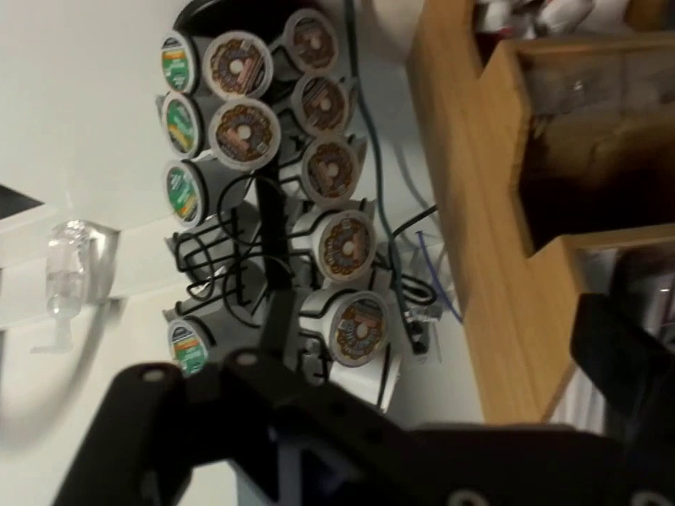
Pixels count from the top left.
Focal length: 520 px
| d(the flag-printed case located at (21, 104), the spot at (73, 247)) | Not visible |
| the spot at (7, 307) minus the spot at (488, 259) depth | 47.4 centimeters |
